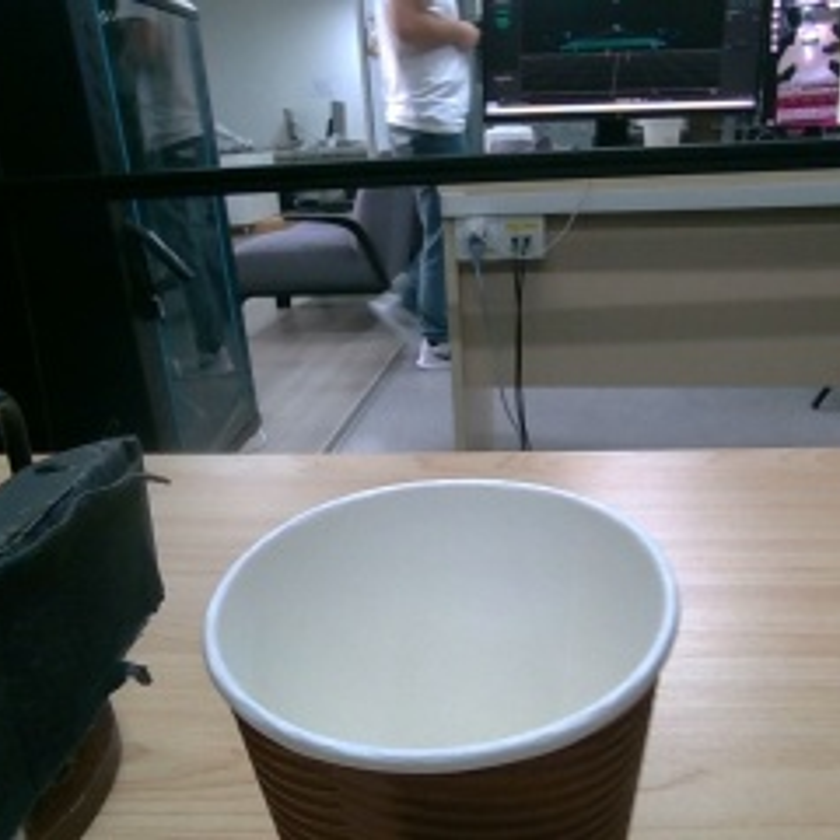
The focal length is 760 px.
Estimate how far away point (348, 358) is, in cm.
296.7
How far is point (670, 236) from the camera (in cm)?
142.9
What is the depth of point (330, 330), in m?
3.38
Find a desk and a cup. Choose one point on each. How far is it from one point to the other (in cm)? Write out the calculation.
Desk: pixel (789, 285), depth ≈ 143.7 cm
Cup: pixel (439, 645), depth ≈ 18.7 cm
Gap in the image plane ≈ 70.1 cm
Depth gap = 143.7 - 18.7 = 125.0 cm
Total distance = √(gap in the image plane² + depth gap²) = √(70.1² + 125.0²) = 143.3 cm
